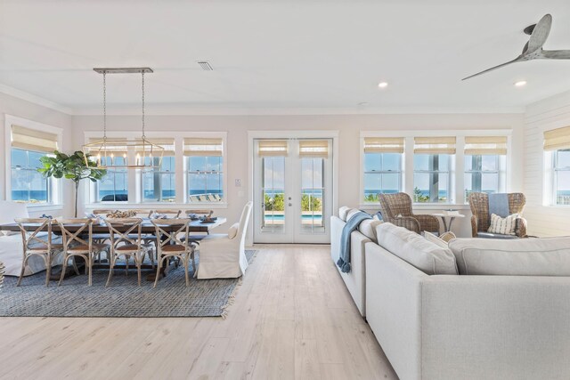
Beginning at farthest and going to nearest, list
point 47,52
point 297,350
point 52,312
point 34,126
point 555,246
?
point 34,126 > point 47,52 > point 52,312 > point 297,350 > point 555,246

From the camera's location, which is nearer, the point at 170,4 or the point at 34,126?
the point at 170,4

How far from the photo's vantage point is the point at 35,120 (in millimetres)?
5141

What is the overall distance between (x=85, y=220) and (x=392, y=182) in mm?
5306

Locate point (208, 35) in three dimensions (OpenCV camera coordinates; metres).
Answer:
(-0.79, -1.62, 3.02)

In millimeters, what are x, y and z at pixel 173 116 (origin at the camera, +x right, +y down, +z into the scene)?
(-2280, -1508, 5906)

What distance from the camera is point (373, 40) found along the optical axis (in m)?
3.13

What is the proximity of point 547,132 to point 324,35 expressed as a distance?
4.81 metres

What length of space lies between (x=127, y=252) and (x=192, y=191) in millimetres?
2571

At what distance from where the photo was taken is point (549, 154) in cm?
520

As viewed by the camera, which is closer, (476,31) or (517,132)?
(476,31)

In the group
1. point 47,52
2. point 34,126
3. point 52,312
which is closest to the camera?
point 52,312

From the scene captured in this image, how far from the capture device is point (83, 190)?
236 inches

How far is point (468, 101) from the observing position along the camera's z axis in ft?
17.6

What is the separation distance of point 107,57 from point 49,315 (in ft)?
9.66

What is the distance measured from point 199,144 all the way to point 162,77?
1.84 meters

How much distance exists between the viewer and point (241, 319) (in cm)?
275

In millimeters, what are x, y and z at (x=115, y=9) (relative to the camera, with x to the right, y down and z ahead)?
(-1509, -1609, 2576)

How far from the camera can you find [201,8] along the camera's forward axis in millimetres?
2566

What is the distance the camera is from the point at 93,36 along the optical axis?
3045 mm

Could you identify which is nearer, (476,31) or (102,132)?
(476,31)

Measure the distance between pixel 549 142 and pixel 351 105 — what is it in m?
3.50

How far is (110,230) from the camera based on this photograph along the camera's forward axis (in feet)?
11.7
